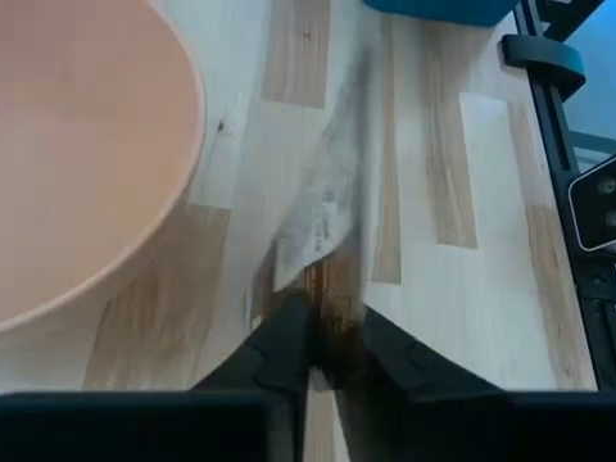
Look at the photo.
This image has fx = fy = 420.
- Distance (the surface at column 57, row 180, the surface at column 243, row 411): 18 centimetres
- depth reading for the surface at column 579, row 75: 30 centimetres
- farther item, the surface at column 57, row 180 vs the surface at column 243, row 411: the surface at column 57, row 180
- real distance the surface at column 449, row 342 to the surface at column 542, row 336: 5 centimetres
